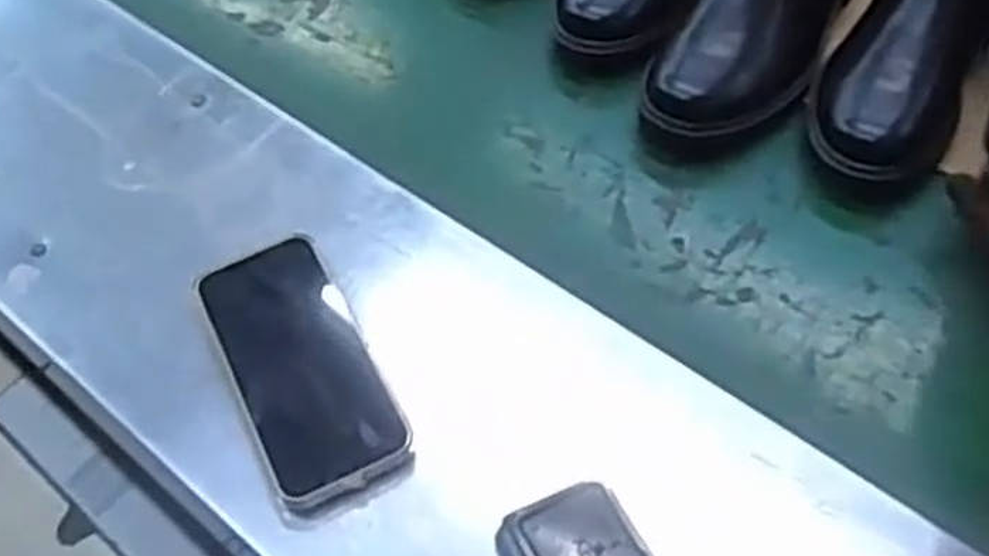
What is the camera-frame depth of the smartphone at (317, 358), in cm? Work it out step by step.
Edges: (253, 255), (356, 493)
Physical size across the view: about 14.9 cm
Size in the image = sqrt((356 - 253)^2 + (493 - 255)^2) = 259 px
Focal length: about 1060 px
Distance = focal length * physical size / size in the image = 1060 * 14.9 / 259 = 61.0 cm
